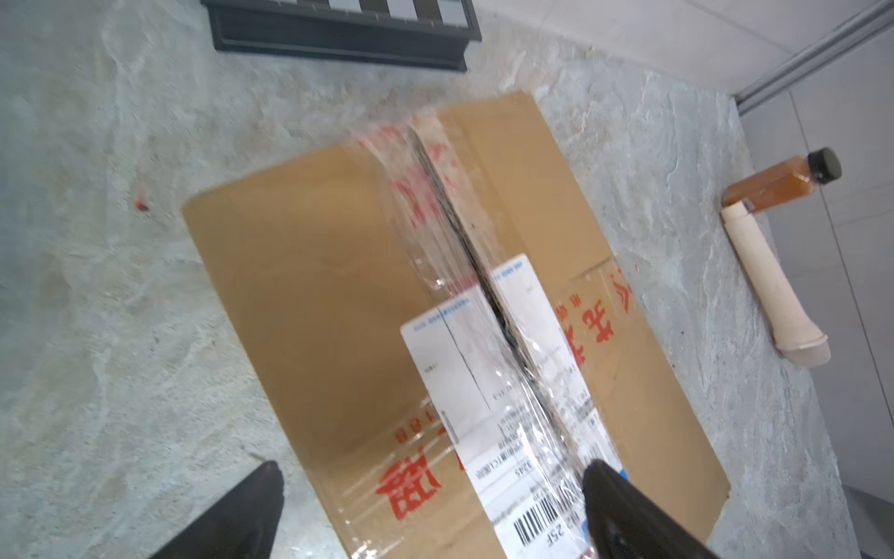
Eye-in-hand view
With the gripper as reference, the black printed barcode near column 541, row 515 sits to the right.
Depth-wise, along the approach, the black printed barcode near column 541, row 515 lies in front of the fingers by 3 cm.
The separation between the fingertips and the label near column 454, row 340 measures 6 cm.
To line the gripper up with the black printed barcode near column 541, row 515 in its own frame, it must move 7 cm down.
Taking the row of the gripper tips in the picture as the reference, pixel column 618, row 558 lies below it.
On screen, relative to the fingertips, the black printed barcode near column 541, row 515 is lower.
